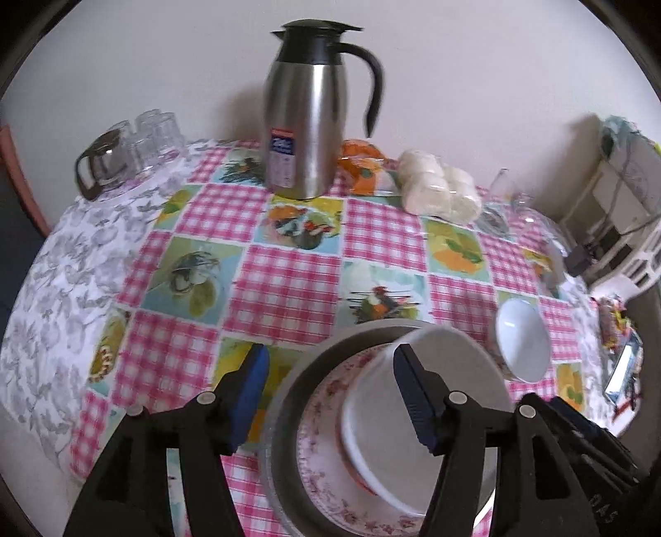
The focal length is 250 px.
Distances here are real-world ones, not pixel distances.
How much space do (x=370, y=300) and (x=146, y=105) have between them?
2.223ft

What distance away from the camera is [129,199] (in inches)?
13.79

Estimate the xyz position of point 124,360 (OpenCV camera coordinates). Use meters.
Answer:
(-0.241, 0.090, 0.217)

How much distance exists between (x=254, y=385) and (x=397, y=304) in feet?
0.812

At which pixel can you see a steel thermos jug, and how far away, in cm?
(308,111), 27.0 cm

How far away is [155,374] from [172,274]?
0.131 metres

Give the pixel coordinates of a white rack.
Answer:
(620, 231)

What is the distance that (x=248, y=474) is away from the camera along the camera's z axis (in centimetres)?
18.4

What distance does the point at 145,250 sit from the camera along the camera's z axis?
296mm

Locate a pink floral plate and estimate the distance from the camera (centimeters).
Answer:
[331, 450], 17.6 centimeters

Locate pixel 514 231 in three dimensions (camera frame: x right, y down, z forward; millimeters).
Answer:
(341, -96, 369)

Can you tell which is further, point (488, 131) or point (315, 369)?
point (488, 131)

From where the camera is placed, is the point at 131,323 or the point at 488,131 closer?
the point at 131,323

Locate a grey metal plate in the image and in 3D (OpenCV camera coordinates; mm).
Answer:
[289, 413], at (-30, 99, 174)

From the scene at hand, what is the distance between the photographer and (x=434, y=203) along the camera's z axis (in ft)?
1.208

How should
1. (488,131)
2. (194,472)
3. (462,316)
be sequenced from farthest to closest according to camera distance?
(488,131), (462,316), (194,472)

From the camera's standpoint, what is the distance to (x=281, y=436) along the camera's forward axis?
0.163 m

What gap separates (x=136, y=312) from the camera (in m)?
0.250

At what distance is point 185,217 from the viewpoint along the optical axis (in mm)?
333

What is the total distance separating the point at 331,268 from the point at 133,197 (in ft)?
1.313

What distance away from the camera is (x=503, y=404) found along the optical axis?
0.409ft

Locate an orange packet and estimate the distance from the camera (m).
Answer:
(364, 165), 0.385 m

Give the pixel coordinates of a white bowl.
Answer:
(386,427)
